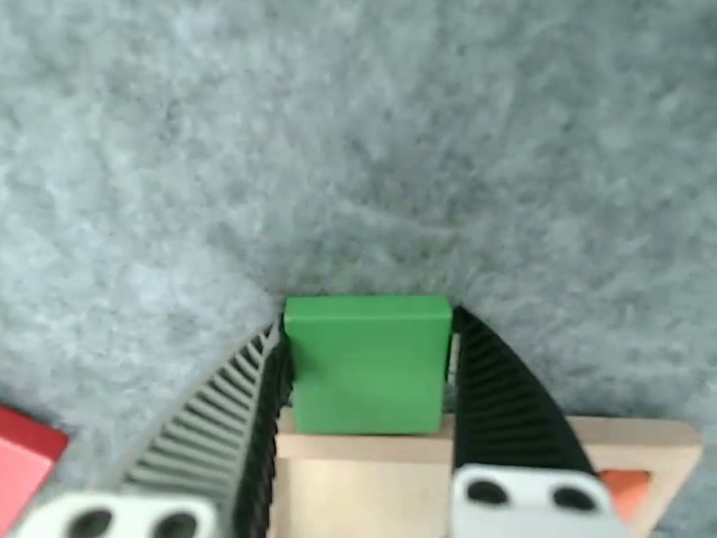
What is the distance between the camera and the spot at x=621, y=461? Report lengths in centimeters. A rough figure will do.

It's 13 cm away.

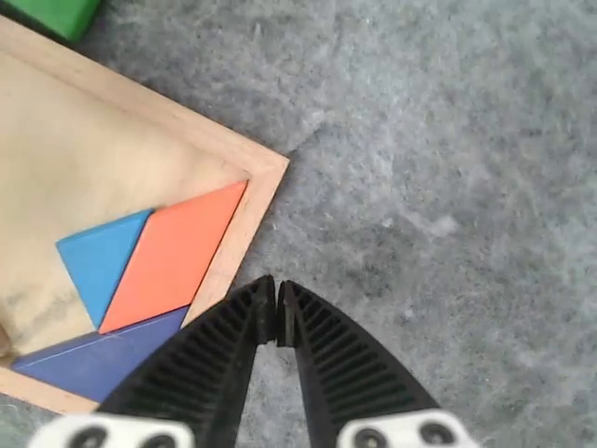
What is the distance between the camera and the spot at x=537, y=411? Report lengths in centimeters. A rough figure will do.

It's 18 cm away.

